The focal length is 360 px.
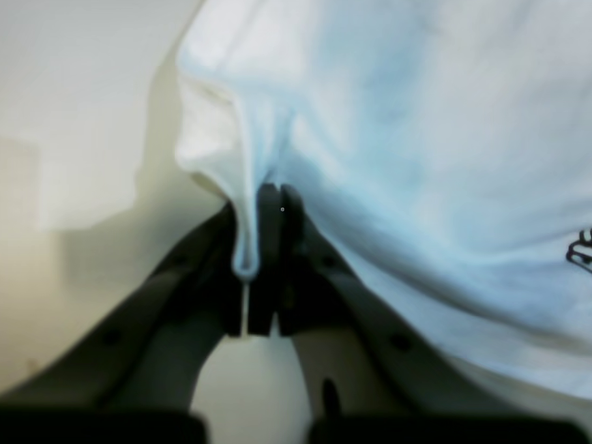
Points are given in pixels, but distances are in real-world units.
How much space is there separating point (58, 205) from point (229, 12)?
0.088 meters

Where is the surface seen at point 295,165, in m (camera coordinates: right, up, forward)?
(-0.001, 0.020, 0.127)

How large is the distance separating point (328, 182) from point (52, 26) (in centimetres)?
10.5

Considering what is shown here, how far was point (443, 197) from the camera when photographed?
14.7 centimetres

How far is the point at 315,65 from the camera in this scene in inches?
5.04

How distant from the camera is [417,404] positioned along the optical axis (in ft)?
0.172

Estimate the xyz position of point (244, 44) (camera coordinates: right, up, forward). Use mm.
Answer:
(-18, 61, 119)

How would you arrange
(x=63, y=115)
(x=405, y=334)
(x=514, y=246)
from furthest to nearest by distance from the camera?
(x=514, y=246) > (x=63, y=115) > (x=405, y=334)

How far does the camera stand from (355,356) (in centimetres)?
6.7

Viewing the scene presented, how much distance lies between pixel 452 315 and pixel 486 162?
0.065 meters

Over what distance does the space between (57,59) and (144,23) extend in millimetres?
31

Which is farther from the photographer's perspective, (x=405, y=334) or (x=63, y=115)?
(x=63, y=115)

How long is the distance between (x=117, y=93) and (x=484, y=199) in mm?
146

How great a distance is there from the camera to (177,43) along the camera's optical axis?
0.116m

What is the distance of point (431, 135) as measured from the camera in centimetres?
14.4

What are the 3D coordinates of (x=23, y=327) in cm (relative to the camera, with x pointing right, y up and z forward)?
(-9.7, -3.8, 11.8)

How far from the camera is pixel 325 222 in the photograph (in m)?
0.134

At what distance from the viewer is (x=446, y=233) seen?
0.149m

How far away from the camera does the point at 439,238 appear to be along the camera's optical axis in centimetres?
14.7

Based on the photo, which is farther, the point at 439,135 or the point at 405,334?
the point at 439,135

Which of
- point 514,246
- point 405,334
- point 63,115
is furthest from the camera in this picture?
point 514,246

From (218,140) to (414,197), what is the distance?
0.079 metres
